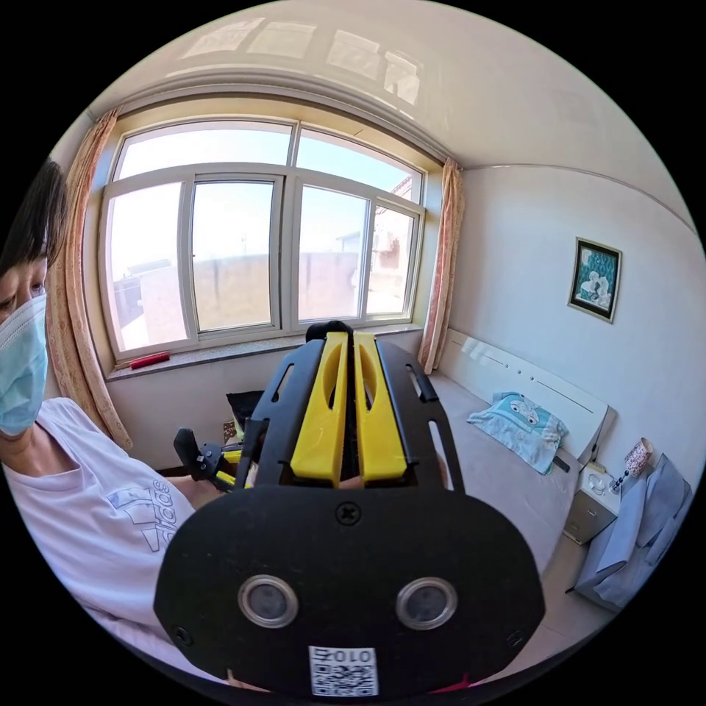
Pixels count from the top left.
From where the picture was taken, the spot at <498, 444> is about 1.22 meters away.
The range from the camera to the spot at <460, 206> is 1.49 meters.
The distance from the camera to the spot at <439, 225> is 1.58 meters.
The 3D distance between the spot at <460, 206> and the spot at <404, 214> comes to 0.57 meters.
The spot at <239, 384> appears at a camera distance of 1.27 meters.
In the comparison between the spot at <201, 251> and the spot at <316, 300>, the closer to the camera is the spot at <201, 251>.
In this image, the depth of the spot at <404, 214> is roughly 1.64 meters.
